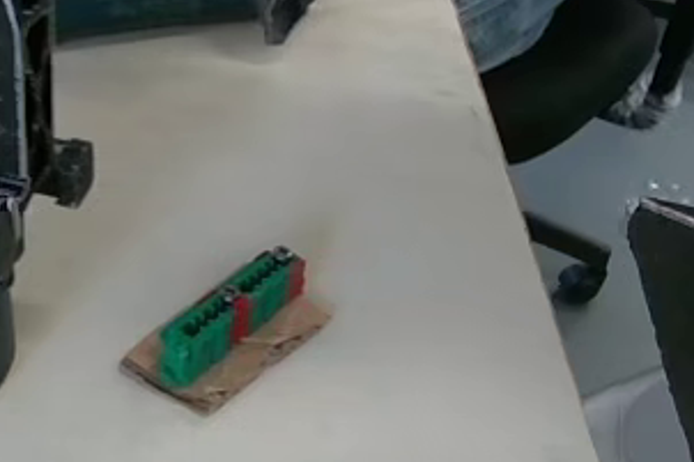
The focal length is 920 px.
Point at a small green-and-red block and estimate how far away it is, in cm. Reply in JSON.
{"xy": [256, 295], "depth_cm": 23.4}
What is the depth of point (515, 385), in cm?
23.7
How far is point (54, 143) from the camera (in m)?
0.19
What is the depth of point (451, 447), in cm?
21.9
